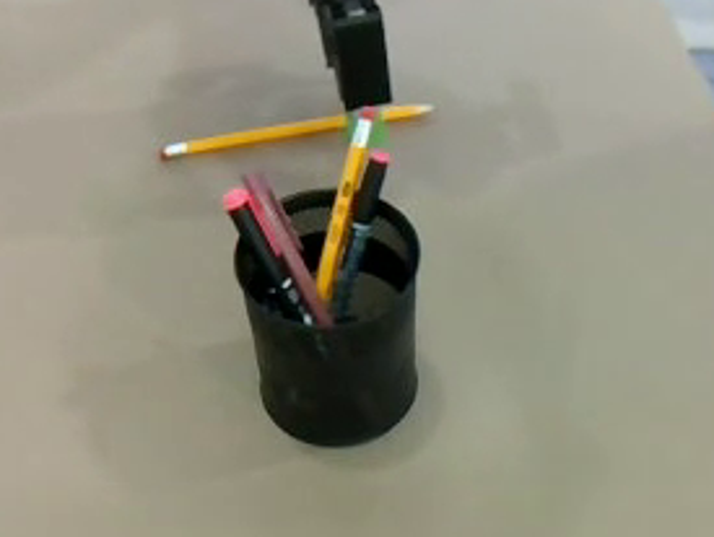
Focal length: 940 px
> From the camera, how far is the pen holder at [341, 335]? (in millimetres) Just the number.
406
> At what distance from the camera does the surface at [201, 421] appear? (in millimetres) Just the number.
479
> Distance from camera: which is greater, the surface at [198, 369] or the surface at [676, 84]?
surface at [676, 84]
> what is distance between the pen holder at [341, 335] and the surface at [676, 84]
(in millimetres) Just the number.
384
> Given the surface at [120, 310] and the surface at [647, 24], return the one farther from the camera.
surface at [647, 24]
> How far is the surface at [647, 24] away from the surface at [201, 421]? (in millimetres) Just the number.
473
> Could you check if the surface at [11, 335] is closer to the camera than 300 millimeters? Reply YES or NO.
NO
